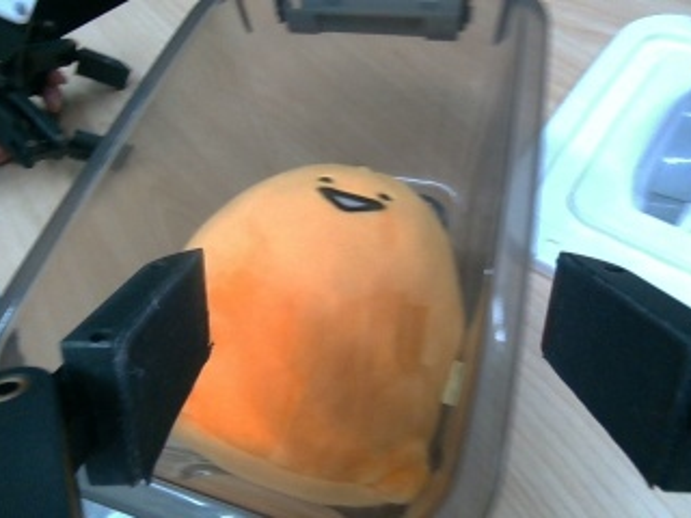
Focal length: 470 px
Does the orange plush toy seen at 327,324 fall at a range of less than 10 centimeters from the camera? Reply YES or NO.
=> NO
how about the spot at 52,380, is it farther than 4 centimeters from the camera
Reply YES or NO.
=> YES
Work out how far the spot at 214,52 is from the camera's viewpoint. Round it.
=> The depth is 24 centimeters.
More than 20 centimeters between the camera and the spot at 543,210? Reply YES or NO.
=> YES
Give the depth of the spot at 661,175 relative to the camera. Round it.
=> It's about 27 centimeters away.
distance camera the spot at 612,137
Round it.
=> Close to 32 centimeters.
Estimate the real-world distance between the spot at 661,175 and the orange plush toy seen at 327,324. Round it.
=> Best guess: 22 centimeters.
